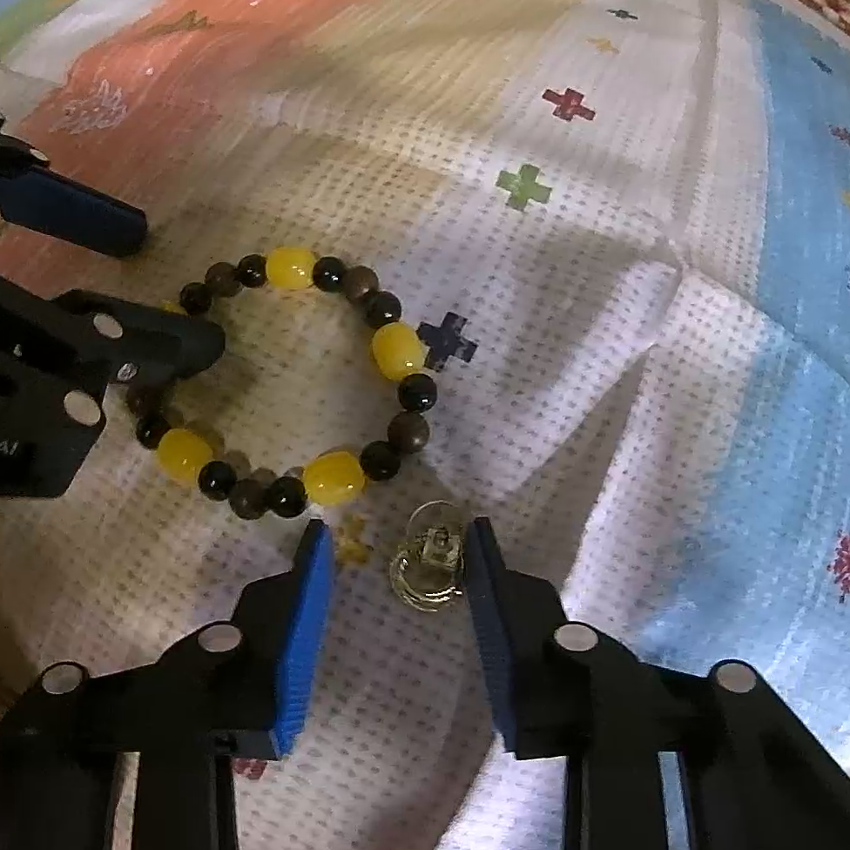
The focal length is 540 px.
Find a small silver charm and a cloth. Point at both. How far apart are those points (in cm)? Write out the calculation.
Small silver charm: at (425, 571), depth ≈ 11.6 cm
Cloth: at (779, 398), depth ≈ 13.0 cm
Difference in the image plane ≈ 11.2 cm
Depth difference = 13.0 - 11.6 = 1.4 cm
Distance = sqrt(difference in the image plane^2 + depth difference^2) = sqrt(11.2^2 + 1.4^2) = 11.3 cm
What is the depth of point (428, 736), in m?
0.10
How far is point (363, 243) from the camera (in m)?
0.15
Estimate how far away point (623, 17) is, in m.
0.21
